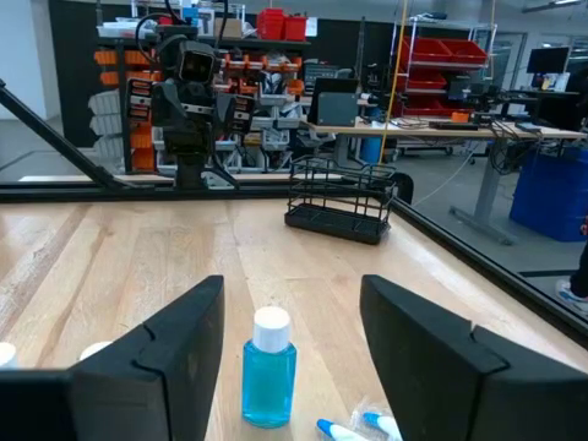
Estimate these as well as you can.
Is a finger opening of 0.013 metres wide enough for the white cap @ column 272, row 319?
(1) Yes (2) No

2

Considering the location of the white cap @ column 272, row 319, what displacement along the camera's left/right, up/down and forward/back would the blue bottle @ column 270, row 350 need to reach it?
(1) 0.002 metres right, 0.020 metres down, 0.002 metres forward (2) 0.002 metres right, 0.020 metres up, 0.002 metres forward

2

